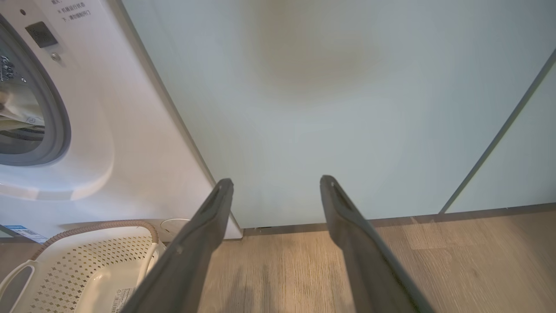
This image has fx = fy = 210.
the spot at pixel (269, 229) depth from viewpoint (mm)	531
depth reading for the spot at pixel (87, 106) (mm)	259
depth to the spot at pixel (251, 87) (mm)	226
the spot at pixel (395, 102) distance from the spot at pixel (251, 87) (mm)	165
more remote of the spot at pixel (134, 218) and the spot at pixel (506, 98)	spot at pixel (134, 218)
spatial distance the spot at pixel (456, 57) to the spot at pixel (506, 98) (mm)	103
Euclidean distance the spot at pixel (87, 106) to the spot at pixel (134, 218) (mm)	262
